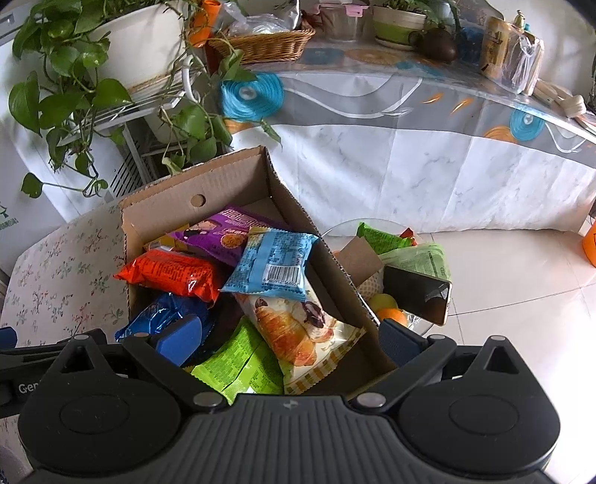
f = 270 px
camera to the green pack located at (238, 365) distance pls
Options: 18.1 centimeters | 39.0 centimeters
18.1 centimeters
Which one is closer up, the open cardboard box located at (227, 175) or the orange pack located at (171, 274)?
Options: the orange pack | the open cardboard box
the orange pack
How far is the long covered table located at (410, 123) from me, looking through this camera?
Options: 41.8 centimeters | 25.9 centimeters
41.8 centimeters
Which is closer to where the photo was taken from, the croissant pack located at (298, 331) or the phone located at (417, 294)?
Options: the croissant pack | the phone
the croissant pack
